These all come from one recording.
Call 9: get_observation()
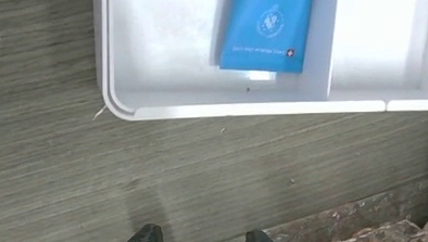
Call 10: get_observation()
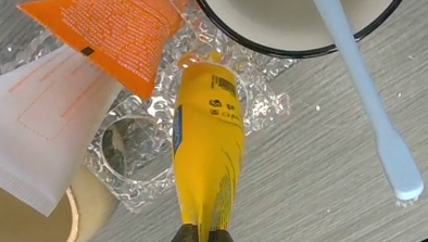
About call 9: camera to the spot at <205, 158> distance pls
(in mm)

254

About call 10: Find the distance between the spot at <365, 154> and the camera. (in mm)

311

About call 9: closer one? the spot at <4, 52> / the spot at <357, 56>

spot at <4, 52>

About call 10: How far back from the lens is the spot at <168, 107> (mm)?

227

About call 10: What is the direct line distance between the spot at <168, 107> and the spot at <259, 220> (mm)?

150

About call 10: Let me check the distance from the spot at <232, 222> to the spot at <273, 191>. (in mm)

40

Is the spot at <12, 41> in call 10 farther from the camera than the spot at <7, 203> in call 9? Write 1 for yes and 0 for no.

1

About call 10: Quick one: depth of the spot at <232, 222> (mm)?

344

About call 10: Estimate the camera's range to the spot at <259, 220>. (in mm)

341

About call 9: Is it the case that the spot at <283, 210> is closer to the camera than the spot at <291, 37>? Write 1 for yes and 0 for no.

0

